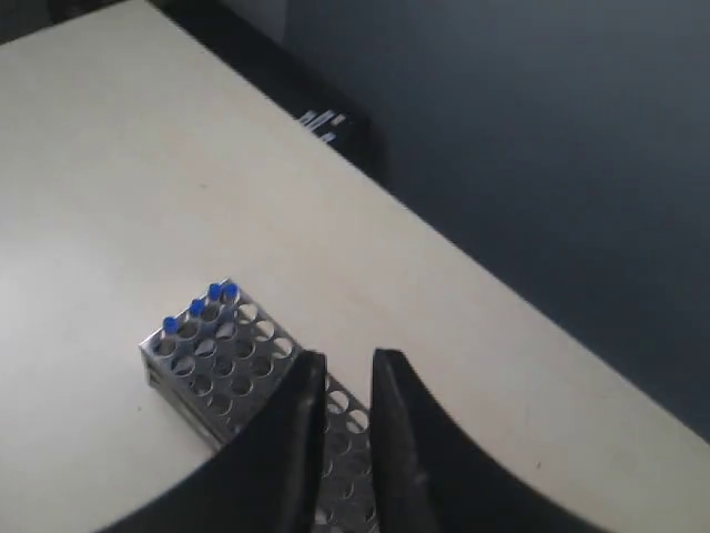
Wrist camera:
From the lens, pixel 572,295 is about 1.057 m away.
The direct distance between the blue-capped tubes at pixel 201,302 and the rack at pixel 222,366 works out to 0.066 m.
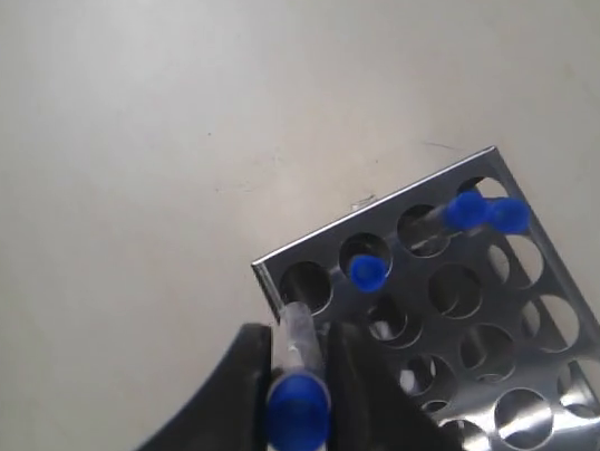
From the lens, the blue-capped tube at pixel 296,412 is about 0.090 m away.
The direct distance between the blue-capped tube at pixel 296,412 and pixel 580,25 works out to 0.313 m.
